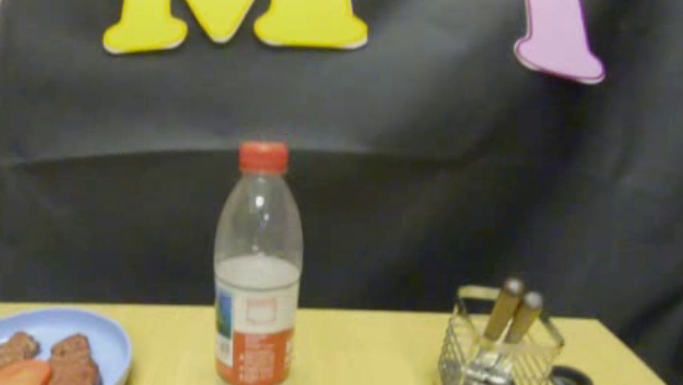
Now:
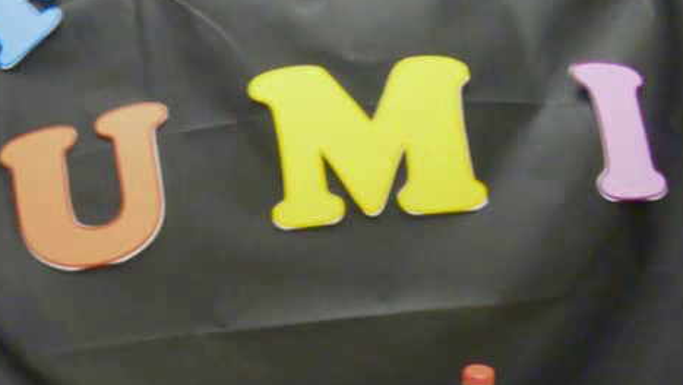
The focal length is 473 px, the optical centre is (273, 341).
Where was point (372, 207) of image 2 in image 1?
[220, 32]
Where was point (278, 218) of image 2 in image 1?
[109, 41]
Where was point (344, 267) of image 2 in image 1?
[178, 97]
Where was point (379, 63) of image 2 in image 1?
out of view
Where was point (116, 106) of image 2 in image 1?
out of view
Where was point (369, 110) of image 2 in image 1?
out of view
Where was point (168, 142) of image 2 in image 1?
out of view
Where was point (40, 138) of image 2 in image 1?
out of view
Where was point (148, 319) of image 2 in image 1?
out of view
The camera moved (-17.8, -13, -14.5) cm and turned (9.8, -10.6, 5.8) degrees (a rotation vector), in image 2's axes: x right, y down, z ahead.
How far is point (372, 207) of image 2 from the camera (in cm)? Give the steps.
Match in image 1: (220, 32)
Lens distortion: too large to triangulate
Estimated depth ≈ 72.9 cm
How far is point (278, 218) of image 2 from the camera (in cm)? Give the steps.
Match in image 1: (109, 41)
Lens distortion: too large to triangulate
Estimated depth ≈ 74.5 cm
